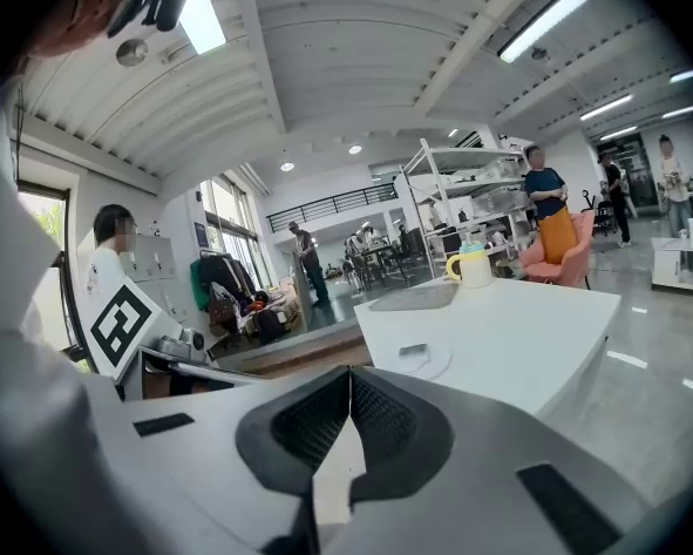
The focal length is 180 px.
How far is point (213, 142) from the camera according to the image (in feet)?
4.597

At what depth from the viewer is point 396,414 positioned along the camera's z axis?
2.51 inches

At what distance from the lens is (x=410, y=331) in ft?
1.503

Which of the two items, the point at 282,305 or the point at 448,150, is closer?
the point at 448,150

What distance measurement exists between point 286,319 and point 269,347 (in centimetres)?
40.4

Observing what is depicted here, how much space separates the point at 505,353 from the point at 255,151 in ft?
7.749

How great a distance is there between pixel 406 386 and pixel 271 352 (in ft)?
6.244

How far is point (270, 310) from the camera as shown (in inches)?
75.24

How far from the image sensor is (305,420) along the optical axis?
0.067 metres

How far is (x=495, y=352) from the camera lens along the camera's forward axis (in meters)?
0.255

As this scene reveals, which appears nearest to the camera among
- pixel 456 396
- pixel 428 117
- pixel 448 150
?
pixel 456 396

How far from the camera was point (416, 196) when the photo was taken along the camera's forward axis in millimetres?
1955

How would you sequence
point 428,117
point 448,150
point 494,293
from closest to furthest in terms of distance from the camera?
point 494,293, point 448,150, point 428,117

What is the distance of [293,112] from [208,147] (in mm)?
1003

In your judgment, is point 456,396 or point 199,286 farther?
point 199,286

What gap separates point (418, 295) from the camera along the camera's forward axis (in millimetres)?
718

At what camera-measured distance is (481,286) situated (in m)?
0.555

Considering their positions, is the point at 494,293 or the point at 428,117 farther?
the point at 428,117

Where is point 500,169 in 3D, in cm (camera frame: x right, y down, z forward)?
(187.1, -132.9, 155.7)

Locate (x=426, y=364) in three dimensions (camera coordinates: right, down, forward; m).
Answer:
(0.153, 0.170, 0.311)

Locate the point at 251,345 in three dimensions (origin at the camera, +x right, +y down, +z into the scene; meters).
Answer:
(-1.022, 0.729, 1.761)

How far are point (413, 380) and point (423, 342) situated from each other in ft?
1.174

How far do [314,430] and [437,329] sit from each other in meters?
0.429
